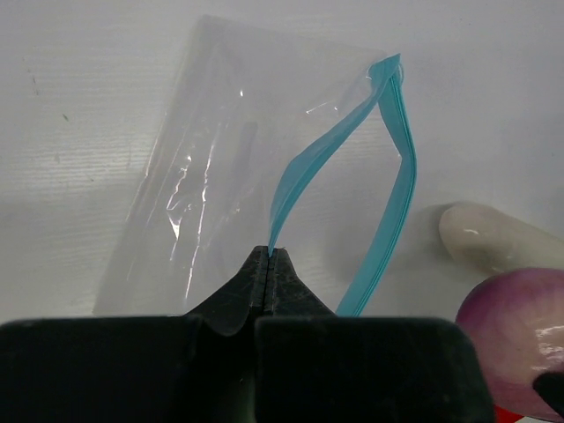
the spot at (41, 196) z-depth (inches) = 9.2
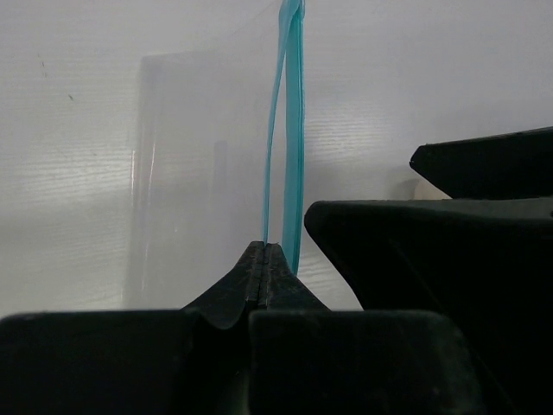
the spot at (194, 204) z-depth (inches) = 11.0
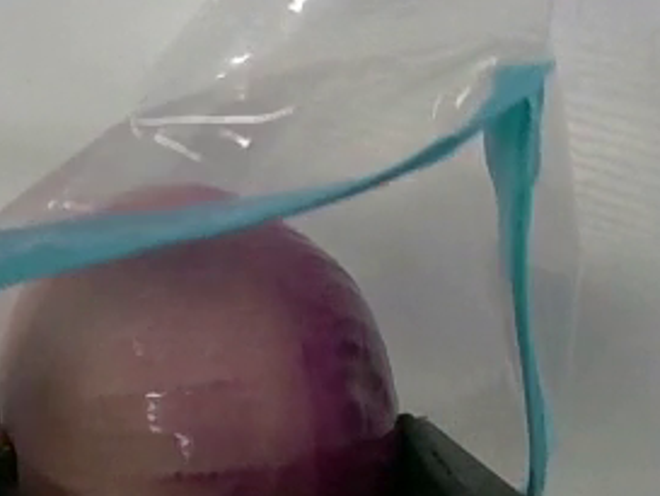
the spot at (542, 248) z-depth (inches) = 9.9
